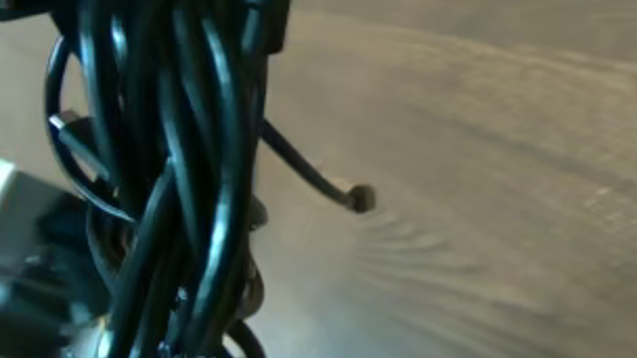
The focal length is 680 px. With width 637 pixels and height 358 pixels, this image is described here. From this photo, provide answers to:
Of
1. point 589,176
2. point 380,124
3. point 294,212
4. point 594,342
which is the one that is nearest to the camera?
point 594,342

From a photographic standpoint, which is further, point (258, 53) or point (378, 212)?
point (378, 212)

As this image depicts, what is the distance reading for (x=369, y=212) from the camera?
1.975ft

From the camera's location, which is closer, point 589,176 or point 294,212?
point 589,176

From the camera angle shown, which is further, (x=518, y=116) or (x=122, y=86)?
(x=518, y=116)

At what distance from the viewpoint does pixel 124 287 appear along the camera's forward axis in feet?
0.362

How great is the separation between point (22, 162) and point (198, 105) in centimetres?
95.9

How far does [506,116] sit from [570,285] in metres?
0.154

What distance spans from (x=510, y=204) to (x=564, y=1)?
0.166 metres

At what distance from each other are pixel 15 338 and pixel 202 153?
4.468m

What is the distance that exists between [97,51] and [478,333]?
1.268ft

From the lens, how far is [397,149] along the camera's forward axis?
607 mm

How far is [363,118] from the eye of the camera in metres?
0.677

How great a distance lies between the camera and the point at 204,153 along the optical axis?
10.8 centimetres

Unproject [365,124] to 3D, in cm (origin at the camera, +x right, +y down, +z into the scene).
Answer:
(4.8, -5.4, 66.9)

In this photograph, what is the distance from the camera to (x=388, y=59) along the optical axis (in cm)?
68.5

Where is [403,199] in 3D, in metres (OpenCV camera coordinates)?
(0.073, 0.017, 0.570)

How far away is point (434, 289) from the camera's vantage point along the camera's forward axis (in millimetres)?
495

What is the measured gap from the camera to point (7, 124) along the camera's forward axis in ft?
3.150

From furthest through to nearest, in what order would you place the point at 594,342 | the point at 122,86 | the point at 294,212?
the point at 294,212 > the point at 594,342 > the point at 122,86

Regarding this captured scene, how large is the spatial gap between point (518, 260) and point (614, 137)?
101mm

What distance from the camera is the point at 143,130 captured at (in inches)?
4.27

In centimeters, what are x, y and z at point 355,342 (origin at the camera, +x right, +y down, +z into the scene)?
(3.1, 12.9, 54.7)
